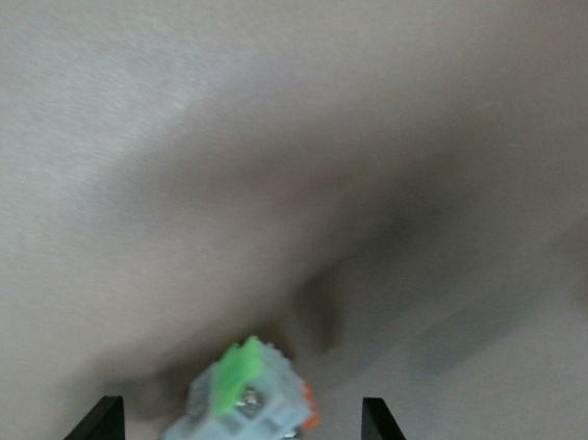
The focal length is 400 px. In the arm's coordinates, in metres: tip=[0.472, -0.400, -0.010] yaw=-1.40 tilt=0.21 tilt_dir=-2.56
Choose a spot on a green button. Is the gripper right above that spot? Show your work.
Green button: at (234, 425)
Where the gripper would land: (244, 406)
Gap right in the image: about -0.004 m
Gap up in the image: about 0.020 m (measured in the arm's xy plane; from this camera angle, the point appears below the landing spot)
Image right, in the arm's axes = (cos(yaw), sin(yaw)) = (cos(-1.40), sin(-1.40)) = (0.170, -0.985)
Image up, in the arm's axes = (-sin(yaw), cos(yaw)) = (0.985, 0.170)
Move = gap right * image right + gap up * image up = -0.004 * (0.170, -0.985) + 0.020 * (0.985, 0.170) = (0.019, 0.007) m
New position = tip + move = (0.472, -0.400) + (0.019, 0.007) = (0.491, -0.393) m
Distance to move = sqrt(0.019^2 + 0.007^2) = 0.02025 m
Lined up (within 0.02 m)? 0.02025 >= 0.02, so no
